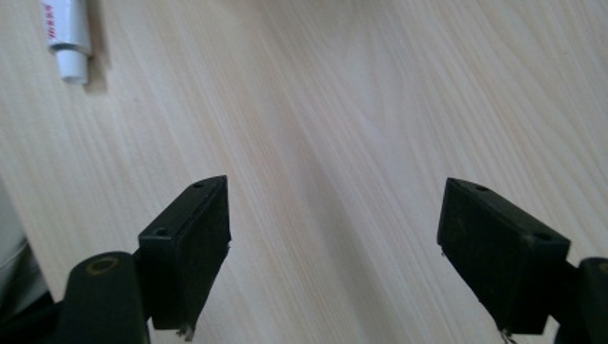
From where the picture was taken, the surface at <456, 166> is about 8.6 inches away.
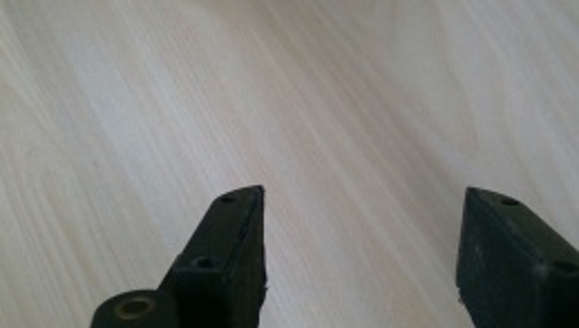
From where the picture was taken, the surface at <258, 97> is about 8.3 inches away.
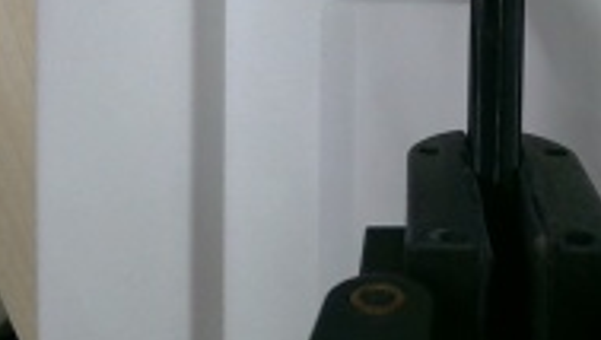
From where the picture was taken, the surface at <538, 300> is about 3.0 inches away.
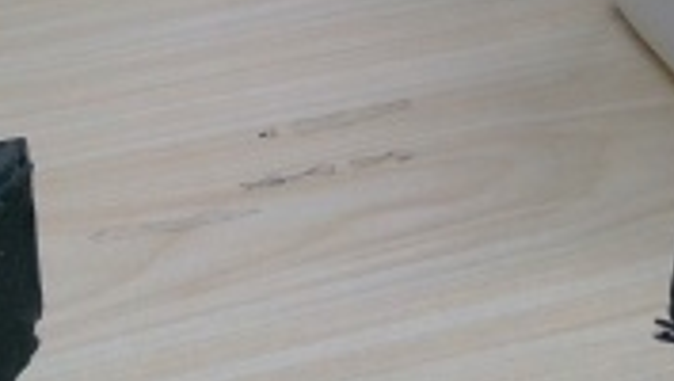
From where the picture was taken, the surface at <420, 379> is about 8.1 inches away.
